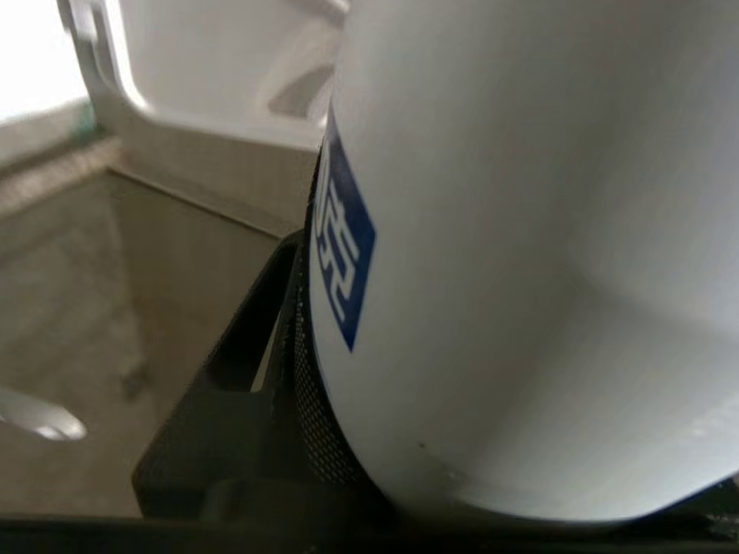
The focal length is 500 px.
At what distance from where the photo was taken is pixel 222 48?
289 millimetres

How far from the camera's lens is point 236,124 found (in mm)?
320

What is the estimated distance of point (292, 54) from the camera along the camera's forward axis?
0.925 feet

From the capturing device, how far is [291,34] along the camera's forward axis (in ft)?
0.900

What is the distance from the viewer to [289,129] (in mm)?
313

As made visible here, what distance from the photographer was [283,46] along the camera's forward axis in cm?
28.0

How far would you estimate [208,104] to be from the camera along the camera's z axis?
0.313 meters

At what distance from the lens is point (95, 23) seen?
29.0cm
